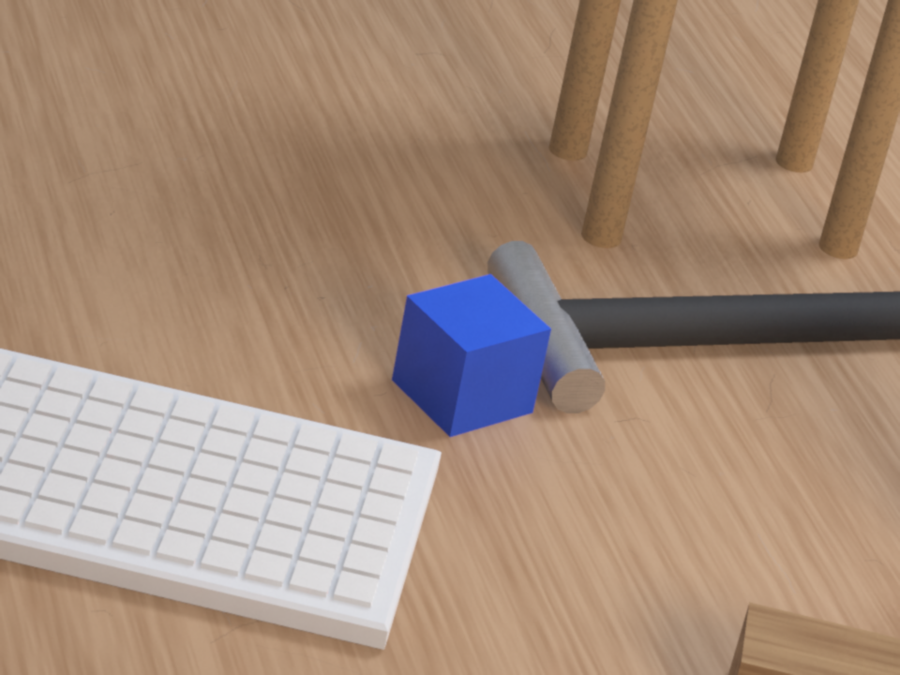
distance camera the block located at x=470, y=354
Close to 119 cm.

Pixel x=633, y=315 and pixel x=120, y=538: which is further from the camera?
Pixel x=633, y=315 is the farther one.

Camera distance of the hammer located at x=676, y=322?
Looks like 130 cm.

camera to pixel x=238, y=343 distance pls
Pixel x=238, y=343 sits about 125 cm away.

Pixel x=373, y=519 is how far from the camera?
Around 114 cm.

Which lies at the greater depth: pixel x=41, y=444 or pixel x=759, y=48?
Pixel x=759, y=48, it's more distant.

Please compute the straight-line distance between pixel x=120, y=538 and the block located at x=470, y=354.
It's about 19 cm.

